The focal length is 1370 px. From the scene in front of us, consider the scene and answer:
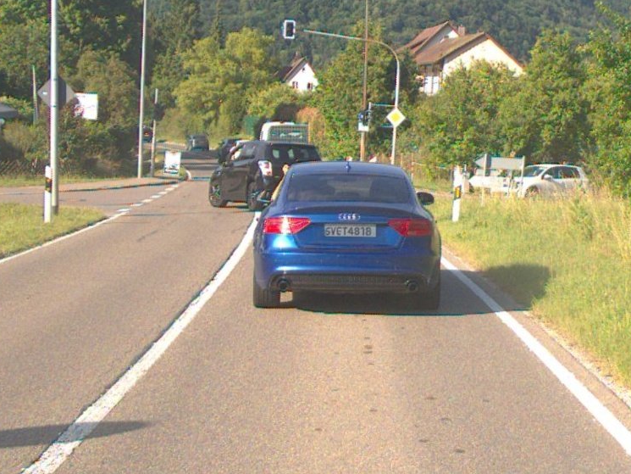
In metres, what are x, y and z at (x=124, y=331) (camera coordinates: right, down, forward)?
(-1.60, 0.74, 11.69)

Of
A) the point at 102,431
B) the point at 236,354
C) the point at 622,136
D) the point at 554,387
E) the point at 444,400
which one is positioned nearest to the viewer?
the point at 102,431

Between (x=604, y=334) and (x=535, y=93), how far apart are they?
43982mm

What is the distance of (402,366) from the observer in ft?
31.9

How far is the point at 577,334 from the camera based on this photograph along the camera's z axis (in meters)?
11.5

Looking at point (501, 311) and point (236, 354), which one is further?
point (501, 311)

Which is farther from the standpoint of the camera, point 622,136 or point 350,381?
point 622,136

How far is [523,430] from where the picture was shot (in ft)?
25.0

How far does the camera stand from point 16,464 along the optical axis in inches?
269

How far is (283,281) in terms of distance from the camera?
41.0ft

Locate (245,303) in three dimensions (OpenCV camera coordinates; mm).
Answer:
(-691, 623, 13794)

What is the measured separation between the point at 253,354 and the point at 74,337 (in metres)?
1.74

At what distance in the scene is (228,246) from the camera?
21.4 metres

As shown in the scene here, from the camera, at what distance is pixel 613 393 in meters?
8.85

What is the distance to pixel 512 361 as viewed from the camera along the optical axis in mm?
10099

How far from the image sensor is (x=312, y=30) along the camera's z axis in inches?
2248

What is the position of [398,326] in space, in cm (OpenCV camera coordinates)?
(73, 75, 1208)

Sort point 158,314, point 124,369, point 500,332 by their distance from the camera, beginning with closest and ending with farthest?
point 124,369
point 500,332
point 158,314

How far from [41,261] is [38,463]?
1184 centimetres

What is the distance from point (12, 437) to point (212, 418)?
1151 millimetres

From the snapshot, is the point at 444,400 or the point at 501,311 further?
the point at 501,311

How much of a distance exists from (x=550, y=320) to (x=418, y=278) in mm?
1325

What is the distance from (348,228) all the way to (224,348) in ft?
7.18
